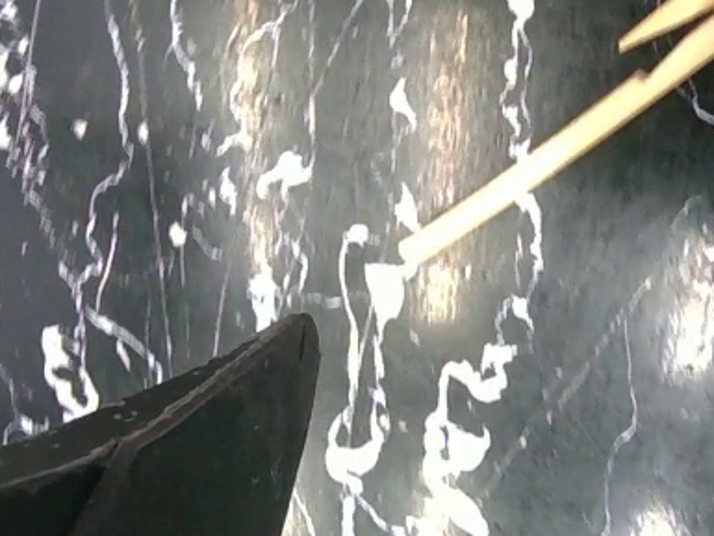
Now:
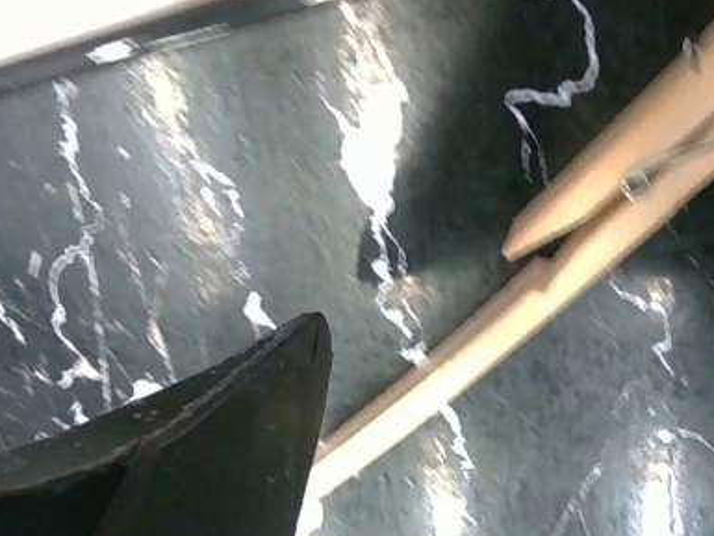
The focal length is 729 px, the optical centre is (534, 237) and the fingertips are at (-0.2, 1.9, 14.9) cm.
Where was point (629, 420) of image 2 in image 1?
[684, 235]
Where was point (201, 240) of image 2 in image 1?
[372, 28]
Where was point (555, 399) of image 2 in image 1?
[626, 207]
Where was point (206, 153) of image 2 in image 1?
out of view
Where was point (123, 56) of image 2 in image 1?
out of view
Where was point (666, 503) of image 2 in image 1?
[701, 324]
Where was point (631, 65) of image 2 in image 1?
out of view
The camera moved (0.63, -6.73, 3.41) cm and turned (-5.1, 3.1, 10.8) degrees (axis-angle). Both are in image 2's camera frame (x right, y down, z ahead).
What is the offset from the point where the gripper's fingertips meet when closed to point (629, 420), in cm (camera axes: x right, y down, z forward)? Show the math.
Match in image 1: (684, 235)
Lens distortion: small
Corrected for the turn = (684, 235) rotated by (5.1, -3.1, -10.8) degrees = (635, 146)
Disparity in y = 146 − 420 = -274 px
Pixels from centre = 146 − 237 = -91 px
Depth = (focal length × move down − pixels from centre × move ahead) ÷ disparity = (729 × (-6.73) − (-91) × 3.41) ÷ (-274) = (-4906.17 − (-310.31)) ÷ (-274) = -4595.86 ÷ (-274) = 16.8 cm
Right of the camera = (x − centre x) × depth ÷ focal length = (629 − 534) × 16.8 ÷ 729 = 2.2 cm
Down from the camera = (y − centre y) × depth ÷ focal length = (420 − 237) × 16.8 ÷ 729 = 4.2 cm
From the fingertips = (right, down, depth) − fingertips = (2.2, 4.2, 16.8) − (-0.2, 1.9, 14.9) = (2.4, 2.3, 1.9) cm
Between the fingers? no
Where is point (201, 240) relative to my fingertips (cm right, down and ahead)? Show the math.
Match in image 1: (372, 28)
Lens distortion: small
Corrected for the turn = (372, 28) rotated by (5.1, -3.1, -10.8) degrees = (281, -8)
Disparity in y = -8 − 240 = -248 px
Pixels from centre = -8 − 237 = -245 px
Depth = (focal length × move down − pixels from centre × move ahead) ÷ disparity = (729 × (-6.73) − (-245) × 3.41) ÷ (-248) = (-4906.17 − (-835.45)) ÷ (-248) = -4070.72 ÷ (-248) = 16.4 cm
Right of the camera = (x − centre x) × depth ÷ focal length = (201 − 534) × 16.4 ÷ 729 = -7.5 cm
Down from the camera = (y − centre y) × depth ÷ focal length = (240 − 237) × 16.4 ÷ 729 = 0.1 cm
From the fingertips = (right, down, depth) − fingertips = (-7.5, 0.1, 16.4) − (-0.2, 1.9, 14.9) = (-7.3, -1.8, 1.5) cm
Between the fingers? no
